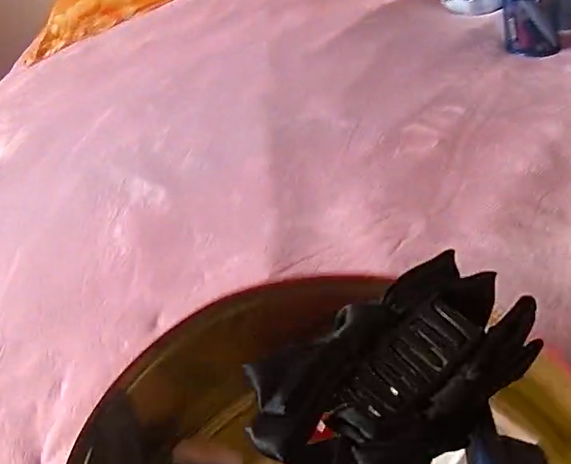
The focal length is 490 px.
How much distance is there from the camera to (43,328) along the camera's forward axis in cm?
42.5

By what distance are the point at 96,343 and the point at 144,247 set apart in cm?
10.5

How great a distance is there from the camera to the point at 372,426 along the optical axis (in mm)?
94

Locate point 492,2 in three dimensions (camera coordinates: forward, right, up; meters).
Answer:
(0.726, 0.327, 0.406)

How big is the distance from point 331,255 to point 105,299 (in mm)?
210

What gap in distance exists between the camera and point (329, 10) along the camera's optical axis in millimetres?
804

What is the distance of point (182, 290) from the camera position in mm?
399

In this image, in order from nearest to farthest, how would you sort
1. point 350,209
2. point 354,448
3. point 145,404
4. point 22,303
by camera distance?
point 354,448 → point 145,404 → point 350,209 → point 22,303

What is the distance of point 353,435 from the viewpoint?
94mm

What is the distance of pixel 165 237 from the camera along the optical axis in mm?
455

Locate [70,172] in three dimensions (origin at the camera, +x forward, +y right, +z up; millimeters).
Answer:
(633, -302, 85)

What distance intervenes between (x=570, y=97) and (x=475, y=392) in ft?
1.69

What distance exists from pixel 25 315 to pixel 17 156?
42.2cm

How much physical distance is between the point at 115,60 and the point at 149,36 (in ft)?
0.34

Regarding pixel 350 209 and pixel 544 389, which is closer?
pixel 544 389

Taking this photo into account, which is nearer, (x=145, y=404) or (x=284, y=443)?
(x=284, y=443)

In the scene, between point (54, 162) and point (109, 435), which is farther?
point (54, 162)

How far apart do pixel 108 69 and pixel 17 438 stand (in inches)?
30.35

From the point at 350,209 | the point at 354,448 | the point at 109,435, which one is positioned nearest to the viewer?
the point at 354,448

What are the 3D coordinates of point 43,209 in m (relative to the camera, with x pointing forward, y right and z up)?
(0.586, -0.318, 0.035)

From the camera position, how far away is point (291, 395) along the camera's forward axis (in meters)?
0.10

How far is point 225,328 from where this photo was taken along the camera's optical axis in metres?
0.28

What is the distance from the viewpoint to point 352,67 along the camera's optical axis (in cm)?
61.0
